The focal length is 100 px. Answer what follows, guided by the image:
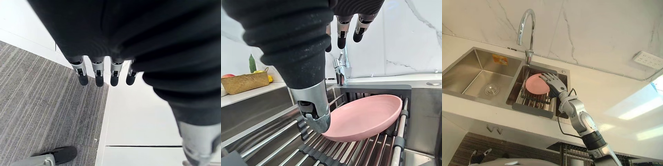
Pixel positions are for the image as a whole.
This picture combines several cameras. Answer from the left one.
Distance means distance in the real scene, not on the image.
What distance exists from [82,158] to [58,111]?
274 mm

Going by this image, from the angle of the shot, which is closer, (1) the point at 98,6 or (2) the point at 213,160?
(1) the point at 98,6

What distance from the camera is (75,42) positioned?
0.071 metres

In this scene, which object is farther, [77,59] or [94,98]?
[94,98]

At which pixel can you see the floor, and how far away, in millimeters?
[41, 114], 521 millimeters

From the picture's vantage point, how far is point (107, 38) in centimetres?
6.6

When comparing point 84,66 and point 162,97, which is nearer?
point 162,97

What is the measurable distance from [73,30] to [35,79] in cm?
65.4

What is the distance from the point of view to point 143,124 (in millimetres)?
296

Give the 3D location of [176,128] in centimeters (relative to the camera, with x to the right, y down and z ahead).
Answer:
(12.5, 8.2, 20.1)

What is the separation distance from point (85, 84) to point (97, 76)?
1.07 inches

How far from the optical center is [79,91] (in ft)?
2.157

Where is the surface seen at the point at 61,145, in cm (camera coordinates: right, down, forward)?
(-24.9, 28.8, 50.5)

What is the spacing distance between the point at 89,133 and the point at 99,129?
57 mm

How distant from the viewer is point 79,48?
0.255 ft

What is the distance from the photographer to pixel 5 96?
0.486 metres

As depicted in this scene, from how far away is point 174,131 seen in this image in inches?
8.02

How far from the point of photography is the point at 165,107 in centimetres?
24.4
